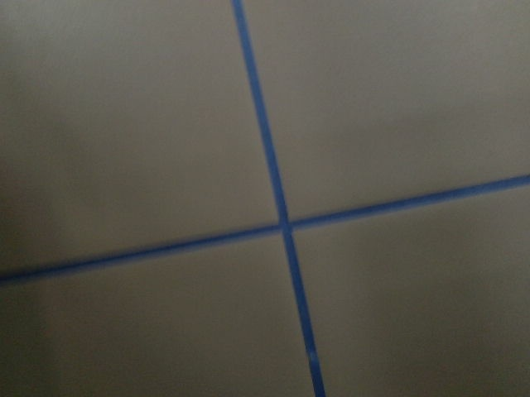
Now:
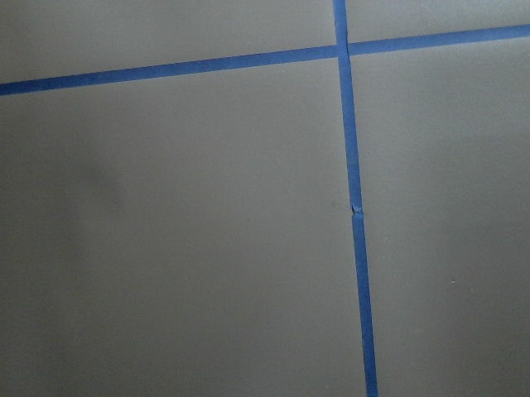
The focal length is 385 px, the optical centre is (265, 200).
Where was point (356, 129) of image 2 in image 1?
[304, 293]
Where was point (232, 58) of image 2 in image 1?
[192, 242]
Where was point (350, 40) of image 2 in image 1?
[290, 220]
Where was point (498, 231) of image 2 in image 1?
[439, 370]
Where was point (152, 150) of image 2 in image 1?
[131, 325]
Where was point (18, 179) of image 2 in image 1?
[19, 359]
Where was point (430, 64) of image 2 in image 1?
[360, 233]
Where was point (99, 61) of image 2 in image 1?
[81, 254]
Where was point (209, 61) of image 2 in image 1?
[174, 247]
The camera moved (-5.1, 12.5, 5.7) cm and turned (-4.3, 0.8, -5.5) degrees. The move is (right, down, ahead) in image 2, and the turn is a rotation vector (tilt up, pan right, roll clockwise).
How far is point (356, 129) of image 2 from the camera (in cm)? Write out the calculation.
Same point in image 1: (304, 293)
Lens distortion: small
Without the rotation = (304, 293) rotated by (4.3, -0.8, 5.5) degrees = (290, 266)
Parallax in y = 266 - 129 = 137 px
Pixels from centre = 266 - 200 = 66 px
Depth = (focal length * move down - pixels from centre * move ahead) / parallax = (385 * 12.5 - 66 * 5.7) / 137 = (4812.5 - 376.2) / 137 = 4436.3 / 137 = 32.4 cm
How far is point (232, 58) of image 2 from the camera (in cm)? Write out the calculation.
Same point in image 1: (192, 242)
Lens distortion: small
Without the rotation = (192, 242) rotated by (4.3, -0.8, 5.5) degrees = (184, 206)
Parallax in y = 206 - 58 = 148 px
Pixels from centre = 206 - 200 = 6 px
Depth = (focal length * move down - pixels from centre * move ahead) / parallax = (385 * 12.5 - 6 * 5.7) / 148 = (4812.5 - 34.2) / 148 = 4778.3 / 148 = 32.3 cm
